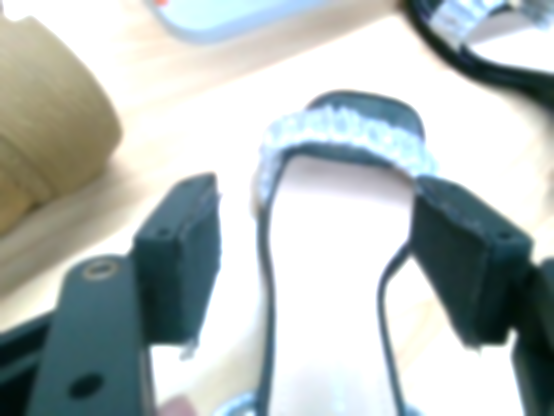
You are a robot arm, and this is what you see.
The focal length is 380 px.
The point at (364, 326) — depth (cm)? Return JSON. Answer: {"answer_cm": 14.7}
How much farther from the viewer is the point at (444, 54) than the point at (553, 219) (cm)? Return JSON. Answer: {"answer_cm": 5.0}
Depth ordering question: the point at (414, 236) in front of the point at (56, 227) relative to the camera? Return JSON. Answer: {"answer": true}
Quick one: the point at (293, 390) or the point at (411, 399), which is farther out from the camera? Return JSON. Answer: {"answer": "point at (411, 399)"}
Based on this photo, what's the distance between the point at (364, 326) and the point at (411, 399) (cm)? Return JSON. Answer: {"answer_cm": 5.4}
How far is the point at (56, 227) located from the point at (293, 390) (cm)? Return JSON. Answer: {"answer_cm": 13.5}
